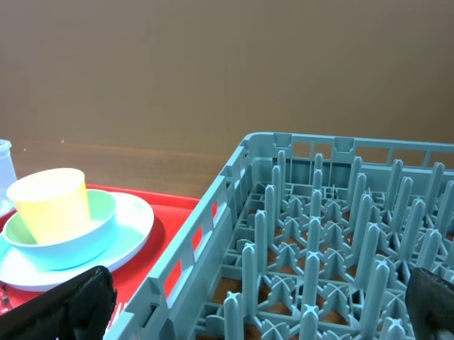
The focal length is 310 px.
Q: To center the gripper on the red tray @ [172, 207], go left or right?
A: left
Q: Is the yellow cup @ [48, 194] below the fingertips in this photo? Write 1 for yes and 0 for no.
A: 0
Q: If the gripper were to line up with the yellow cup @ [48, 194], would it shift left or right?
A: left
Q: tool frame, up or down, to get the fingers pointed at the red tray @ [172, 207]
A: down
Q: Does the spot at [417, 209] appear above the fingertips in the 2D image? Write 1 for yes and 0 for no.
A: 1
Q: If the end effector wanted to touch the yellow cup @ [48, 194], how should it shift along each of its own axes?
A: left: 22.8 cm, down: 8.9 cm and forward: 21.3 cm
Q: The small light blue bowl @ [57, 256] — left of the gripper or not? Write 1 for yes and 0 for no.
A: 1
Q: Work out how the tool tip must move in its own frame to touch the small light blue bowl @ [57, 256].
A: left: 21.3 cm, down: 14.5 cm and forward: 17.8 cm
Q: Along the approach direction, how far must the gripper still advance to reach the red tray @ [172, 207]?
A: about 32.9 cm
